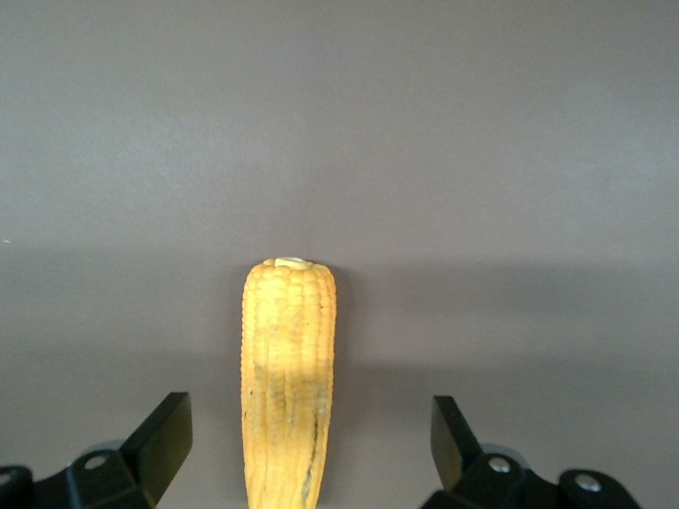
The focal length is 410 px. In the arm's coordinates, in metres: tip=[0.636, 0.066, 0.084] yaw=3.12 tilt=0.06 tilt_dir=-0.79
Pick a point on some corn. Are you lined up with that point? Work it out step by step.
Corn: at (289, 296)
Going straight down, the gripper lands at: (324, 364)
Gap right in the picture ≈ -0.017 m
Gap up in the picture ≈ 0.037 m
Picture right, in the arm's axes = (cos(yaw), sin(yaw)) = (cos(3.12), sin(3.12)) = (-1.000, 0.022)
Picture up, in the arm's axes = (-sin(yaw), cos(yaw)) = (-0.022, -1.000)
Move = gap right × picture right + gap up × picture up = -0.017 × (-1.000, 0.022) + 0.037 × (-0.022, -1.000) = (0.016, -0.037) m
Target = tip + move = (0.636, 0.066) + (0.016, -0.037) = (0.652, 0.029) m
Distance to move = √(0.016² + (-0.037)²) = 0.040 m
Lined up (within 0.02 m)? 0.040 ≥ 0.02, so no
